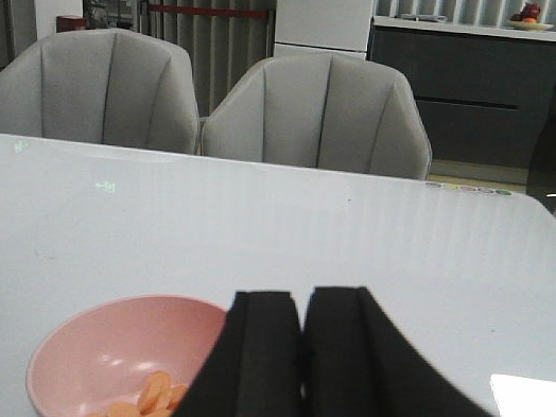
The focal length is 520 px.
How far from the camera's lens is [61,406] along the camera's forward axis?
0.336 meters

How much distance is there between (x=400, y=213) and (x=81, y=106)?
2.694 feet

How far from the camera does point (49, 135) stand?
1202mm

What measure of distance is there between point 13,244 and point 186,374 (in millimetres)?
297

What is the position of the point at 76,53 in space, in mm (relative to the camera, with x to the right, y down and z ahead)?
(-458, -353, 1195)

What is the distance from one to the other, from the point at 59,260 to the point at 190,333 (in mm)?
227

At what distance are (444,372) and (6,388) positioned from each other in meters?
0.329

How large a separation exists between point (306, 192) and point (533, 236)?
1.041 feet

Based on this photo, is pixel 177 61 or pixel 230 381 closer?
pixel 230 381

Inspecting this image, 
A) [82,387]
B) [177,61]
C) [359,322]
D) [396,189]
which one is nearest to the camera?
[359,322]

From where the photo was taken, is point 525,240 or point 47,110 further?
point 47,110

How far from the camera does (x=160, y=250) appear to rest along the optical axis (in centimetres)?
58.0

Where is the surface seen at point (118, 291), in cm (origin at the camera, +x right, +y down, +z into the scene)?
(-15.0, 7.7, 50.0)

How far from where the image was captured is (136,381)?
14.75 inches

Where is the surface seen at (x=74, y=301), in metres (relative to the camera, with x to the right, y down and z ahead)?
(-0.182, 0.083, 0.479)

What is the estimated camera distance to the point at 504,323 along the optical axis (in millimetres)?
504

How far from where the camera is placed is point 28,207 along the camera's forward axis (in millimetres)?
660

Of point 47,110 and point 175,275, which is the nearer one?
point 175,275

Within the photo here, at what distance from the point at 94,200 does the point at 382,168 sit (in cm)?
61.0

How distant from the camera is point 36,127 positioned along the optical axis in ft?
3.898

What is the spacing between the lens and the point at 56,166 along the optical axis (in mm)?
805

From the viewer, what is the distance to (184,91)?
3.704 feet

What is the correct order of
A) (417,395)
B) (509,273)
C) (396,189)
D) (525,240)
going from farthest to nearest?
1. (396,189)
2. (525,240)
3. (509,273)
4. (417,395)
